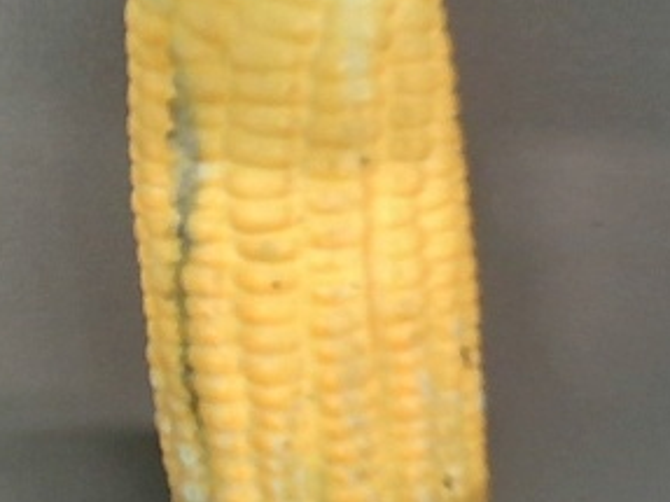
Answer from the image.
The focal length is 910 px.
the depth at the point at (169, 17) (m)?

Around 0.114 m

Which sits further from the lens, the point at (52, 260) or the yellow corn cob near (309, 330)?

The point at (52, 260)

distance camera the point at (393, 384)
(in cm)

Around 12.5 cm

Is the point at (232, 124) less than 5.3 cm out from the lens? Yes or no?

No

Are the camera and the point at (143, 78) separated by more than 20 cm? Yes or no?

No

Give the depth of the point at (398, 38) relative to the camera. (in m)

Around 0.114 m

